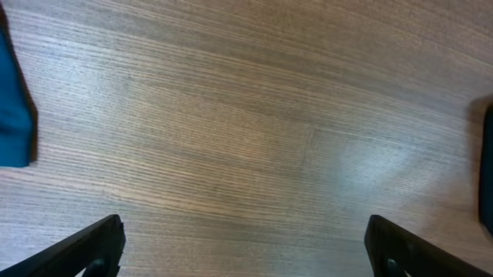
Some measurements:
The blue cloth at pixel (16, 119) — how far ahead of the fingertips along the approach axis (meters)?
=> 0.092 meters
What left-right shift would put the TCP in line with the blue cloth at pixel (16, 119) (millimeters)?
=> 162 millimeters left
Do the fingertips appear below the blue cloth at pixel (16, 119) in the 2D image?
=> yes
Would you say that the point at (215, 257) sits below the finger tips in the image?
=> yes
